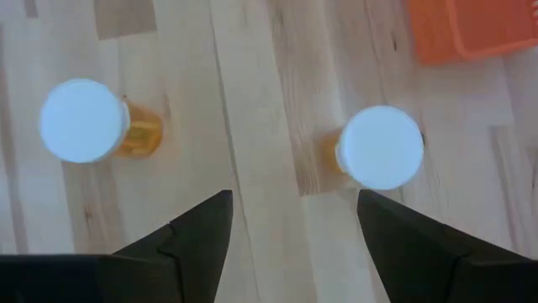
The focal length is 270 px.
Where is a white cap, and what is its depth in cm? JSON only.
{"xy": [85, 114], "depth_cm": 14.3}
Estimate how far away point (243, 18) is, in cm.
21.1
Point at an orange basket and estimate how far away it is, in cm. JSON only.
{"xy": [466, 29], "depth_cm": 20.7}
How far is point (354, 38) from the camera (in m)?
0.210
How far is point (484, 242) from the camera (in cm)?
6.3
